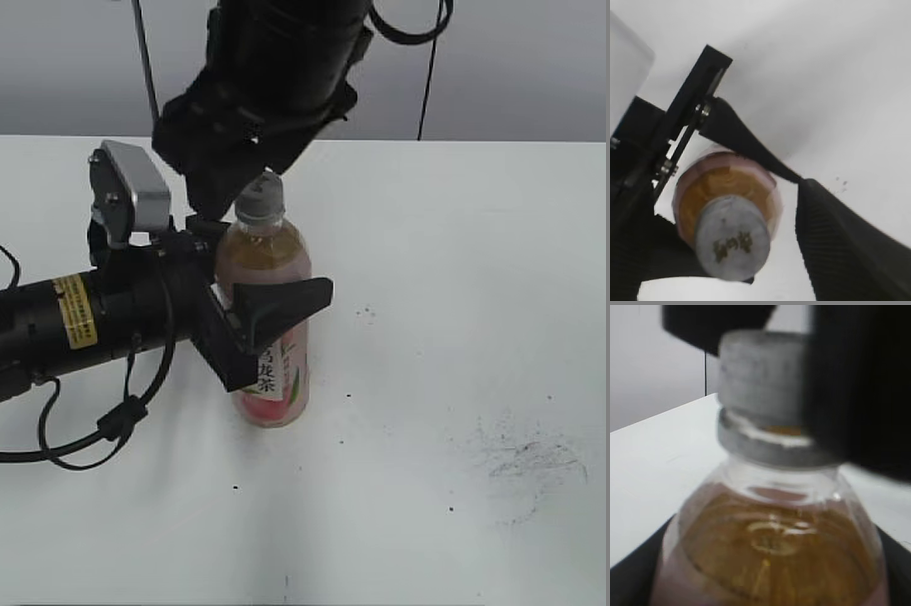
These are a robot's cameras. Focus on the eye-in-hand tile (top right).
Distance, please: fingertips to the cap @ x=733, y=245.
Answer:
Around 1.6 cm
